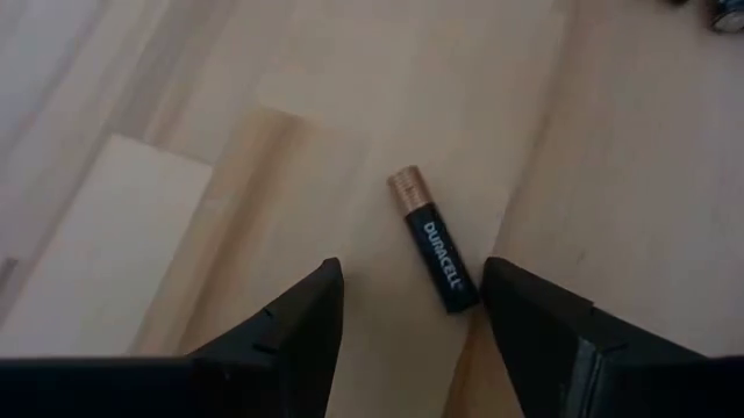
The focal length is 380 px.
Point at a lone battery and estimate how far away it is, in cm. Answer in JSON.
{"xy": [433, 254], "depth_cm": 10.7}
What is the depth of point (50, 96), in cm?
13.3
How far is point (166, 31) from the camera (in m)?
0.135
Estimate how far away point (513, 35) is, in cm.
12.5
